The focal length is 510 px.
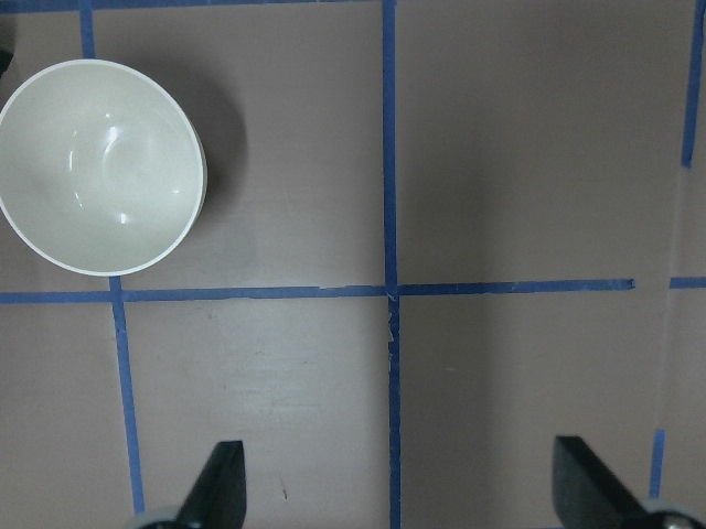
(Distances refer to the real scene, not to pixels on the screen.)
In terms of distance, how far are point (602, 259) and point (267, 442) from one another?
0.34m

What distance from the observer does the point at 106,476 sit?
478 mm

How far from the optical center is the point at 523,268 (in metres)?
0.44

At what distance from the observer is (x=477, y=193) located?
42.6 cm

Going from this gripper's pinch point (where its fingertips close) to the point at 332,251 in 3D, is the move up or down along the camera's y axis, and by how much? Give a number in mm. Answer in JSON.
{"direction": "up", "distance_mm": 70}

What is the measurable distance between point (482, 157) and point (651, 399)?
0.27 m

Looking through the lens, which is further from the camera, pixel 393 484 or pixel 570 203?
pixel 393 484

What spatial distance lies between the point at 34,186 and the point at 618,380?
0.51 metres

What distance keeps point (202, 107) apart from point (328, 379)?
25.6 centimetres

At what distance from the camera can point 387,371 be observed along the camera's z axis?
456 mm

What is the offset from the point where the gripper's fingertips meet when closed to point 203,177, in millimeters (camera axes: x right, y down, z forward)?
(-120, -120, 201)

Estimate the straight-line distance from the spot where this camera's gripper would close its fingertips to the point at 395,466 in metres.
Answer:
0.34

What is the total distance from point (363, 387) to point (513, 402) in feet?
0.44

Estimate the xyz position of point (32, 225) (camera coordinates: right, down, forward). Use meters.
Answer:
(-0.240, -0.031, 0.380)

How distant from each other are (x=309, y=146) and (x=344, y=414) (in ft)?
0.79

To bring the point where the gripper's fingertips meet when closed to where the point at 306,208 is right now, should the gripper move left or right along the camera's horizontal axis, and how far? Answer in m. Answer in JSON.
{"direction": "left", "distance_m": 0.054}

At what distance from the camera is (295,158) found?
42.4cm

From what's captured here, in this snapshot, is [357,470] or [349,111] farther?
[357,470]

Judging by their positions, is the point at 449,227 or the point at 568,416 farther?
the point at 568,416

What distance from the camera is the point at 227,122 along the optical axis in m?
0.42

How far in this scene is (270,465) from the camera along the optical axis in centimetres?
47.4

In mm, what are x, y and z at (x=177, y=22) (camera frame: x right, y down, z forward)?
(-143, -195, 407)

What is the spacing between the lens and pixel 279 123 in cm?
42.0

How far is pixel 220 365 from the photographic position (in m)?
0.46

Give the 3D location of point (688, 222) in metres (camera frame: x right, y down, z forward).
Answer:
(0.279, -0.037, 0.428)
